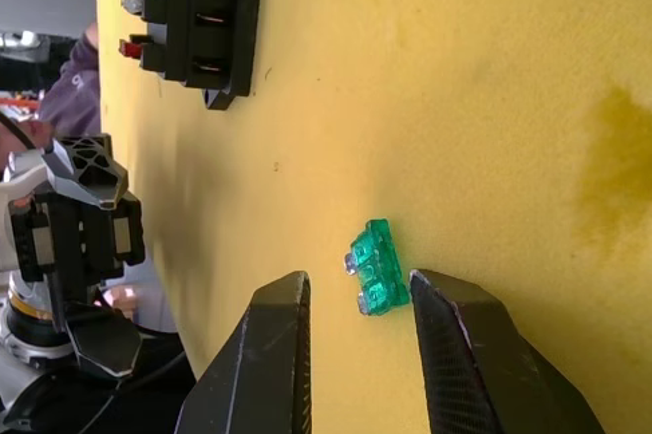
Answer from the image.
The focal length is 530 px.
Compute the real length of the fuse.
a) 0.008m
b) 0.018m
b

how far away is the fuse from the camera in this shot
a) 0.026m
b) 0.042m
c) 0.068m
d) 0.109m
d

